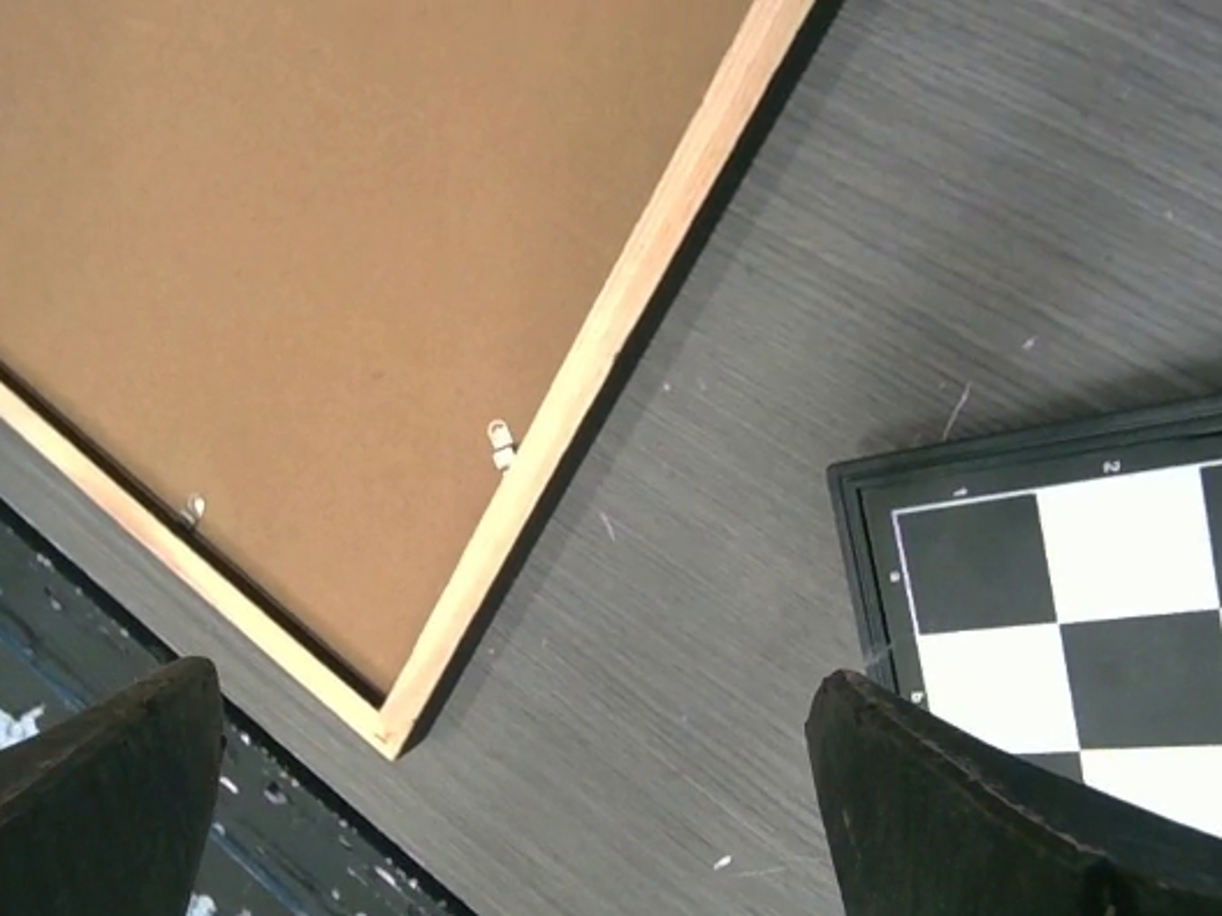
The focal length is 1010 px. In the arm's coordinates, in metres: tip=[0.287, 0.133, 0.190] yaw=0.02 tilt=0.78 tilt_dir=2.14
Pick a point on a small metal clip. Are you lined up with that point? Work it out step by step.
Small metal clip: at (499, 430)
Spot straight below the gripper: (791, 505)
Offset right in the image ≈ -0.096 m
Offset up in the image ≈ 0.020 m
Image right, in the arm's axes = (cos(yaw), sin(yaw)) = (cos(0.02), sin(0.02)) = (1.000, 0.020)
Image up, in the arm's axes = (-sin(yaw), cos(yaw)) = (-0.020, 1.000)
Move = offset right × image right + offset up × image up = -0.096 × (1.000, 0.020) + 0.020 × (-0.020, 1.000) = (-0.096, 0.018) m
Goal = tip + move = (0.287, 0.133) + (-0.096, 0.018) = (0.191, 0.151) m
Length of the move = √((-0.096)² + 0.018²) = 0.098 m
Lined up (within 0.02 m)? 0.098 ≥ 0.02, so no
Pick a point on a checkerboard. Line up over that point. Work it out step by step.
Checkerboard: at (1218, 627)
Spot straight below the gripper: (791, 505)
Offset right in the image ≈ 0.111 m
Offset up in the image ≈ -0.018 m
Image right, in the arm's axes = (cos(yaw), sin(yaw)) = (cos(0.02), sin(0.02)) = (1.000, 0.020)
Image up, in the arm's axes = (-sin(yaw), cos(yaw)) = (-0.020, 1.000)
Move = offset right × image right + offset up × image up = 0.111 × (1.000, 0.020) + (-0.018) × (-0.020, 1.000) = (0.111, -0.016) m
Goal = tip + move = (0.287, 0.133) + (0.111, -0.016) = (0.398, 0.117) m
Length of the move = √(0.111² + (-0.016)²) = 0.112 m
Lined up before moving (within 0.02 m)? 0.112 ≥ 0.02, so no
